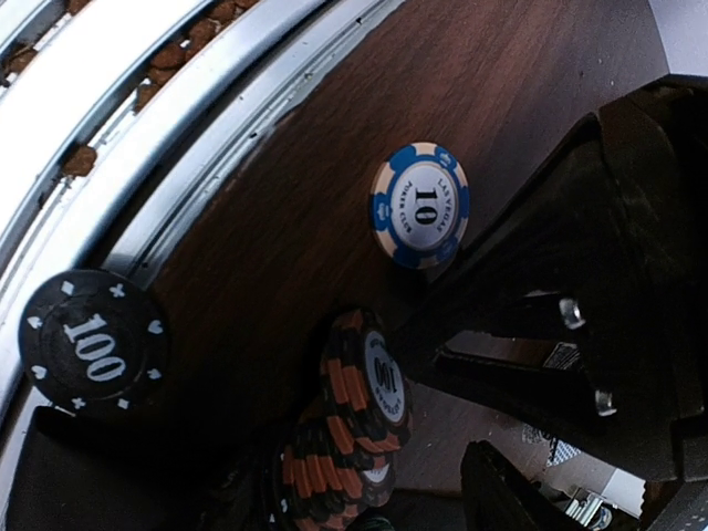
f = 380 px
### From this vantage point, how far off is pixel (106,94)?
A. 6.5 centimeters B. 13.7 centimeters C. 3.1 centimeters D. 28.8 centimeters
A

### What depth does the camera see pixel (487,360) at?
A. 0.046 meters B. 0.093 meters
B

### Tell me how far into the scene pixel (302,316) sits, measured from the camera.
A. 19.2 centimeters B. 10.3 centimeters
B

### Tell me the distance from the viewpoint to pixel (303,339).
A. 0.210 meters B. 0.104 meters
B

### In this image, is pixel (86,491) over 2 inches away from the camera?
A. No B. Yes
B

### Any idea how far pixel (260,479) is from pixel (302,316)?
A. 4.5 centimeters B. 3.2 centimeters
A

